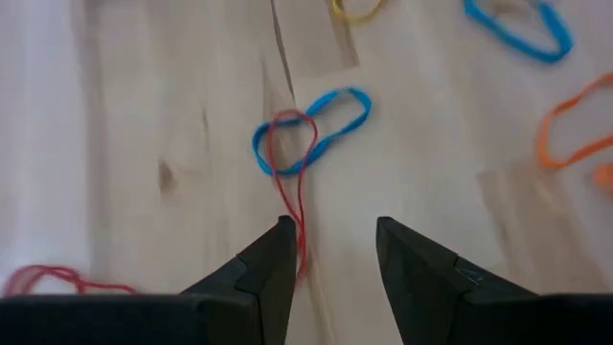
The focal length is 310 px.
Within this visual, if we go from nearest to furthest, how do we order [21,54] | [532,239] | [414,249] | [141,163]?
1. [414,249]
2. [532,239]
3. [141,163]
4. [21,54]

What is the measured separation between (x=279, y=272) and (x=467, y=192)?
0.132 meters

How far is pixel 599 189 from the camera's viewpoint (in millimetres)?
162

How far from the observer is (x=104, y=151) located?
0.188 meters

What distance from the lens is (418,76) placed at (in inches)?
7.28

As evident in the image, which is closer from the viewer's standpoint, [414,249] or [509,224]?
[414,249]

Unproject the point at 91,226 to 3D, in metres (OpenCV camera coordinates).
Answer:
(-0.126, 0.029, 0.177)

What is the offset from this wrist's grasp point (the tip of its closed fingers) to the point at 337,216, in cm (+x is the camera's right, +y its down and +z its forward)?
(0.5, 0.3, 5.9)

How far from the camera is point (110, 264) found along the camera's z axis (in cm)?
17.1

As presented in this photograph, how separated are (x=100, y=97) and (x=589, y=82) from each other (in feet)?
0.970

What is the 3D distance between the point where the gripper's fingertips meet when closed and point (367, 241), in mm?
61

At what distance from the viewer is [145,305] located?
0.035 meters

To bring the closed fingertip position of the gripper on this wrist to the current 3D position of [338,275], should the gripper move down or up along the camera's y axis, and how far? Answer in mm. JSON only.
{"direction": "down", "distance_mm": 33}

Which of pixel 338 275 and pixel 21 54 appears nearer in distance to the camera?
pixel 338 275

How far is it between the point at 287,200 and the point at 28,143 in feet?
0.557

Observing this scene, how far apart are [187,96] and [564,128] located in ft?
0.724

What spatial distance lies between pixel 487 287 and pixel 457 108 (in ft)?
0.466

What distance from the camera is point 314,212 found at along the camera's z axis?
170mm

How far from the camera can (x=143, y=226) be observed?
17.5 cm

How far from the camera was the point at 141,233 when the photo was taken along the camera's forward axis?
174mm

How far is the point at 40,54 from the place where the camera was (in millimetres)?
209

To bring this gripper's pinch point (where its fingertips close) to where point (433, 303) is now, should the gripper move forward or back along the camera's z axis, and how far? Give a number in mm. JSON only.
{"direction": "back", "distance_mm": 43}

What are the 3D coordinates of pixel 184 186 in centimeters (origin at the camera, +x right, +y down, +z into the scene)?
(-7.2, 0.6, 17.9)

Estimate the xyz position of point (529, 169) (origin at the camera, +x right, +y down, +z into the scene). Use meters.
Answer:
(0.120, -0.003, 0.167)

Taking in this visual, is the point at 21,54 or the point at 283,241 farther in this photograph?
the point at 21,54

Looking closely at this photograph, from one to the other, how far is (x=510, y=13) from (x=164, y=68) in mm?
220

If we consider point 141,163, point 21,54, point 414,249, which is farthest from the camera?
point 21,54
